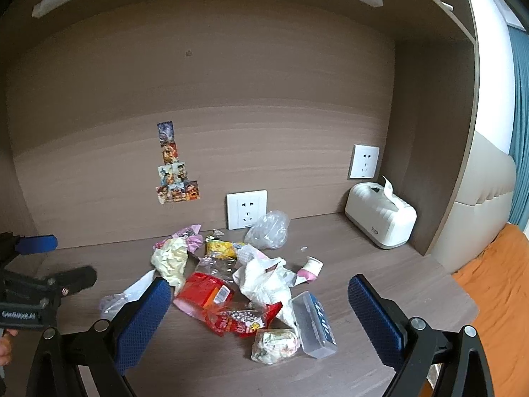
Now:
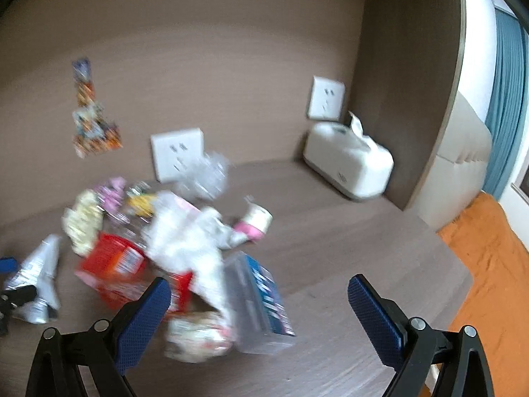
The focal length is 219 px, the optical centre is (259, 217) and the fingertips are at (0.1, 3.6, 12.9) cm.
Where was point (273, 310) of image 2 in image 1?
[326, 328]
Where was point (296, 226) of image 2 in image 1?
[338, 271]
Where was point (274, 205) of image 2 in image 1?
[322, 254]
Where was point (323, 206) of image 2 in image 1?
[359, 255]
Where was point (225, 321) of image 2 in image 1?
[295, 334]
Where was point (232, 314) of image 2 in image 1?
[299, 330]
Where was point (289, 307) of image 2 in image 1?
[333, 328]
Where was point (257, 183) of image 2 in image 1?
[309, 235]
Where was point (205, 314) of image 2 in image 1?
[282, 330]
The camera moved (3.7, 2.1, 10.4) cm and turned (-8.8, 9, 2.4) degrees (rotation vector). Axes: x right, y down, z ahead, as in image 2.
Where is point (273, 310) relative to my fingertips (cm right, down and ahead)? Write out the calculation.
Match in image 1: (326, 328)
Lens distortion: too large to triangulate
Depth by eye ≈ 16.9 cm
Right of the camera ≈ 1.2 cm
Down from the camera ≈ 7.7 cm
From the fingertips = (right, down, depth) - fingertips = (1.2, 7.7, 16.9) - (0.1, 3.6, 12.9) = (1.1, 4.1, 4.0) cm
Between the fingers? no
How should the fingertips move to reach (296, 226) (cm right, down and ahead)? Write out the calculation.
Match in image 1: (338, 271)
Lens distortion: small
Without the rotation = (338, 271) rotated by (8.8, -9, -2.4) degrees = (301, 232)
Shift in y = 232 - 226 = 6 px, too small to triangulate
Depth by eye ≈ 30.9 cm
Right of the camera ≈ 5.4 cm
Down from the camera ≈ 1.2 cm
From the fingertips = (right, down, depth) - fingertips = (5.4, 1.2, 30.9) - (0.1, 3.6, 12.9) = (5.3, -2.4, 18.0) cm
Between the fingers? no
